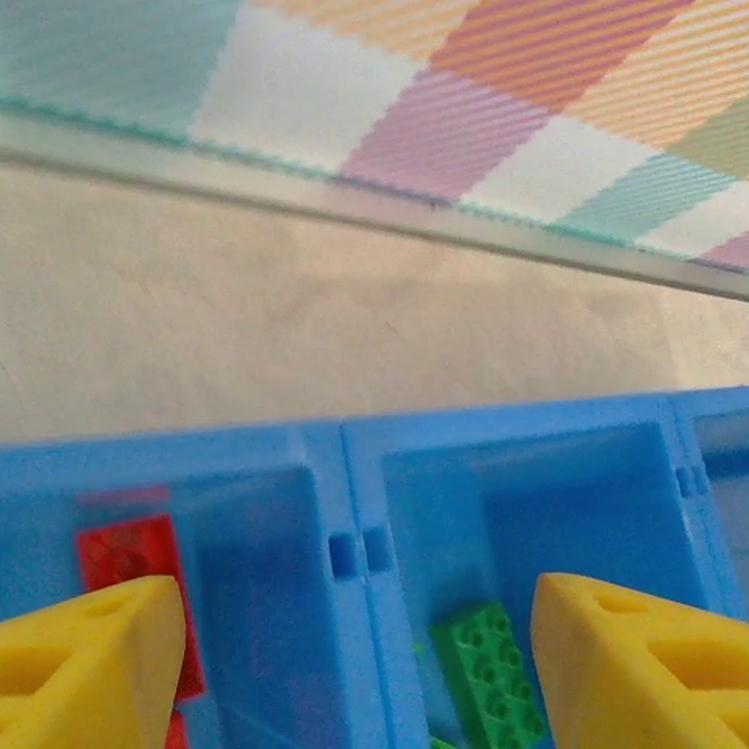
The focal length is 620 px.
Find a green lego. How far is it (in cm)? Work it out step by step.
Location: (479, 656)
Edges: (450, 694), (521, 670)
Span in pixels = √((521 − 450)² + (694 − 670)²) = 75 px
Actual span ≈ 3.5 cm
Distance = focal length × actual span ÷ span in pixels = 620 × 3.5 ÷ 75 = 28.9 cm
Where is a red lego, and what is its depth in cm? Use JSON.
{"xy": [130, 550], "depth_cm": 21.8}
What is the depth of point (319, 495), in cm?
16.1
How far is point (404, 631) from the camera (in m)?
0.162
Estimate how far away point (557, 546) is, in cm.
28.8
